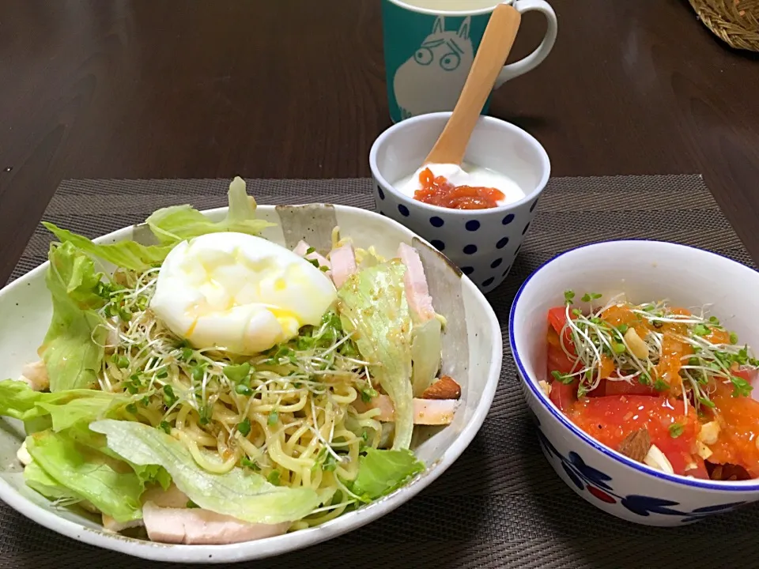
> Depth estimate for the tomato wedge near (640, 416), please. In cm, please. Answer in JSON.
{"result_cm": 35}
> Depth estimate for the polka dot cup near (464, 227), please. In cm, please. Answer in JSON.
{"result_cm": 41}
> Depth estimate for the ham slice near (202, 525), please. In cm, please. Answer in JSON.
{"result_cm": 32}
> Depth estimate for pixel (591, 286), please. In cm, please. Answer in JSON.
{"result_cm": 40}
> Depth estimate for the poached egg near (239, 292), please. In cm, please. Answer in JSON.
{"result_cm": 37}
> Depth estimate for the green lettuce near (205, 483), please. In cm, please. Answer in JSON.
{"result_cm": 33}
